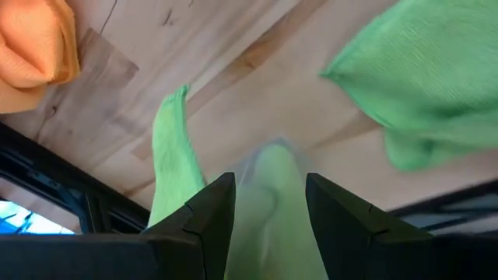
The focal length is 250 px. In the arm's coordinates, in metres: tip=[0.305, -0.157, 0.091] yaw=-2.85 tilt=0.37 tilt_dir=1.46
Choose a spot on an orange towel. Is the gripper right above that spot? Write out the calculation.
Orange towel: pixel (39, 55)
Spot straight below the gripper: (285, 79)
Offset right in the picture ≈ -0.168 m
Offset up in the picture ≈ 0.023 m
Picture right, in the arm's axes = (cos(yaw), sin(yaw)) = (cos(-2.85), sin(-2.85)) = (-0.958, -0.287)
Picture up, in the arm's axes = (-sin(yaw), cos(yaw)) = (0.287, -0.958)
Move = offset right × picture right + offset up × picture up = -0.168 × (-0.958, -0.287) + 0.023 × (0.287, -0.958) = (0.168, 0.026) m
Target = tip + move = (0.305, -0.157) + (0.168, 0.026) = (0.473, -0.131) m
Length of the move = √(0.168² + 0.026²) = 0.170 m
Lined up (within 0.02 m)? 0.170 ≥ 0.02, so no
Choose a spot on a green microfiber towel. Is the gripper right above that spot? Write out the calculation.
Green microfiber towel: pixel (414, 69)
Spot straight below the gripper: (285, 79)
Offset right in the picture ≈ 0.073 m
Offset up in the picture ≈ 0.025 m
Picture right, in the arm's axes = (cos(yaw), sin(yaw)) = (cos(-2.85), sin(-2.85)) = (-0.958, -0.287)
Picture up, in the arm's axes = (-sin(yaw), cos(yaw)) = (0.287, -0.958)
Move = offset right × picture right + offset up × picture up = 0.073 × (-0.958, -0.287) + 0.025 × (0.287, -0.958) = (-0.063, -0.045) m
Target = tip + move = (0.305, -0.157) + (-0.063, -0.045) = (0.242, -0.202) m
Length of the move = √((-0.063)² + (-0.045)²) = 0.077 m
Lined up (within 0.02 m)? 0.077 ≥ 0.02, so no
